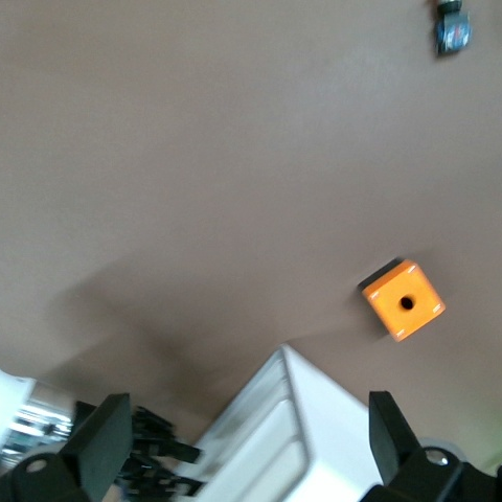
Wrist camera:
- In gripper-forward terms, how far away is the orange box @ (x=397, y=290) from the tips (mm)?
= 358
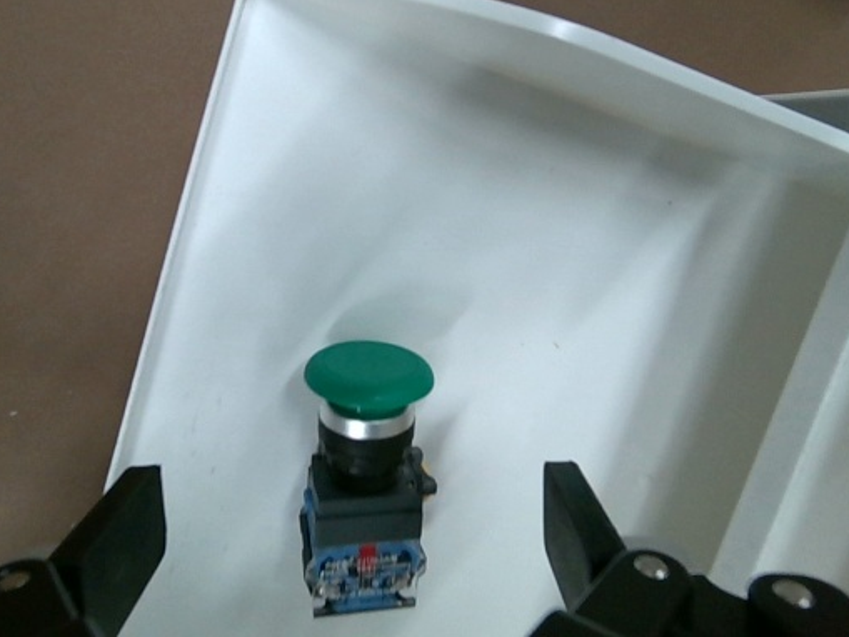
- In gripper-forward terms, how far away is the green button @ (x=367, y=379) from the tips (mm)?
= 23
